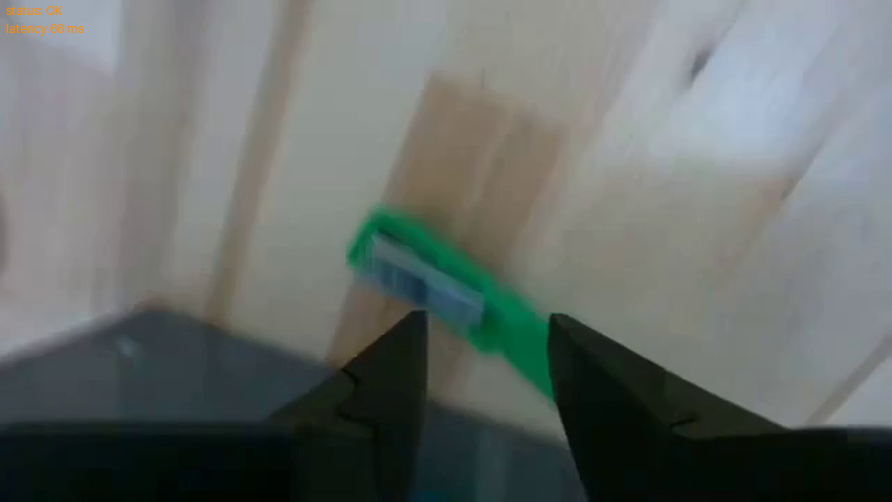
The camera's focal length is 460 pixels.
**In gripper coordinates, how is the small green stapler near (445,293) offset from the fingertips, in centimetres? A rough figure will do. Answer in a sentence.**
In gripper coordinates, the offset from the fingertips to the small green stapler near (445,293) is 1cm left, 1cm up and 1cm forward.

